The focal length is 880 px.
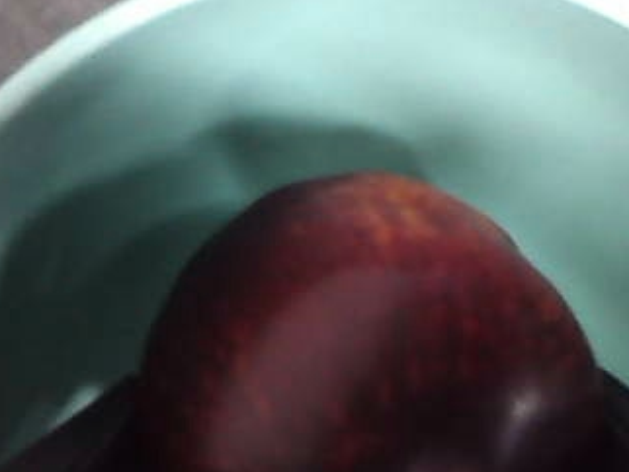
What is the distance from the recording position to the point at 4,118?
0.316ft

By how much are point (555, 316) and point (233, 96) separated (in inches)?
2.23

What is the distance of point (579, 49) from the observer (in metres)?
0.107

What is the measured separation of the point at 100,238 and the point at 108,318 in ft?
0.060

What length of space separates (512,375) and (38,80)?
0.061 metres

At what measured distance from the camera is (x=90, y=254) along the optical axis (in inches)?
5.44

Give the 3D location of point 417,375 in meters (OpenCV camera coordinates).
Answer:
(0.011, 0.015, 0.097)

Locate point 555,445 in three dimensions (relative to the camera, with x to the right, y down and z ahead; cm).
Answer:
(2.7, 2.4, 10.0)

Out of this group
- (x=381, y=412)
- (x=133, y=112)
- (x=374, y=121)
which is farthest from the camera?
(x=374, y=121)

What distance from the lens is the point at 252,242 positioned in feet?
0.365

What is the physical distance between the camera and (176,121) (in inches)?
5.04

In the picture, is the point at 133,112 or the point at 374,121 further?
the point at 374,121

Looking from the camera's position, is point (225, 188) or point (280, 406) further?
point (225, 188)

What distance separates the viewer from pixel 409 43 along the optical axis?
121 millimetres

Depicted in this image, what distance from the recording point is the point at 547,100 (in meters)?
0.125

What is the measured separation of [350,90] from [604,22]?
0.049 m

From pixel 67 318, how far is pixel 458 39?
7.4cm

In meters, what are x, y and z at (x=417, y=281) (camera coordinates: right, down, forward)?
(0.012, 0.005, 0.101)

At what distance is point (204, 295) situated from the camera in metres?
0.110

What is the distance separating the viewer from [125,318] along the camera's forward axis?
153 millimetres

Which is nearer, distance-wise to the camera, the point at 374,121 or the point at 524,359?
the point at 524,359

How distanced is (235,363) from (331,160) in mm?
57

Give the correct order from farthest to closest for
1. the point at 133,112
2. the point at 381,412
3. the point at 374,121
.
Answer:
the point at 374,121 → the point at 133,112 → the point at 381,412
